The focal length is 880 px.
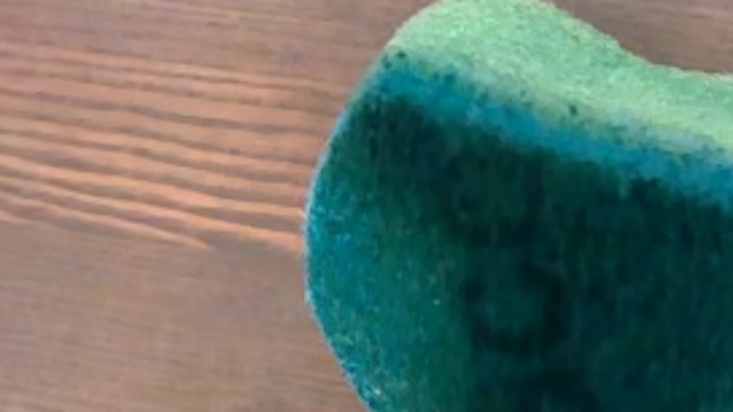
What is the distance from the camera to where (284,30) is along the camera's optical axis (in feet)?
1.321

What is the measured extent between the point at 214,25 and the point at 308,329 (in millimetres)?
147

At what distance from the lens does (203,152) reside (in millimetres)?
387

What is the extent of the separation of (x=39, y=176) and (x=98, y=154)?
0.025 metres

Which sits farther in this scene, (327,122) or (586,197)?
(327,122)

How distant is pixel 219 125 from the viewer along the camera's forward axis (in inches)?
15.37

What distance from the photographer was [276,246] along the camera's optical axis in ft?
1.195

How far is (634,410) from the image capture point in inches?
2.74

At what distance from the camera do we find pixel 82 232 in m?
0.382

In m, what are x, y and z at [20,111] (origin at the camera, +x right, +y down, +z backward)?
(-0.142, -0.039, -0.410)

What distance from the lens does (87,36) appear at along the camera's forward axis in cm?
41.9

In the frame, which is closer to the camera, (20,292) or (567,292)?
(567,292)

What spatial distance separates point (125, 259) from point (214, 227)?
3.6 centimetres

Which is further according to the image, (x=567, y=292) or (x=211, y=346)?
(x=211, y=346)

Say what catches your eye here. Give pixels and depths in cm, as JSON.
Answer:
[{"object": "green sponge", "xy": [607, 273], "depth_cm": 6.8}]

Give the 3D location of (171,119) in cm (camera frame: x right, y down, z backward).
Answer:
(-7.9, -3.6, -39.5)

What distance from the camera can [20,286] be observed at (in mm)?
378

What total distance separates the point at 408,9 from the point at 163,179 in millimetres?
126
